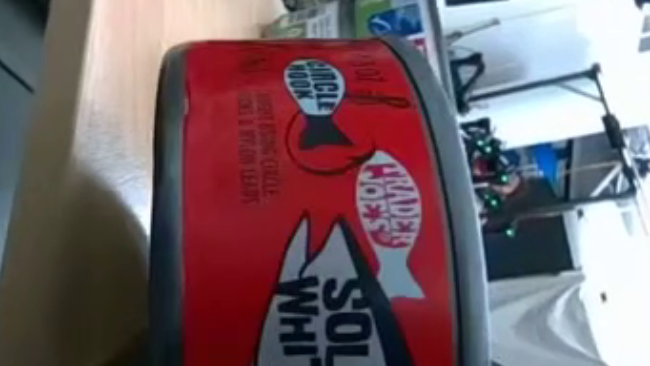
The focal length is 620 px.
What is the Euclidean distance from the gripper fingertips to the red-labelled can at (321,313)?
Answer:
42 millimetres
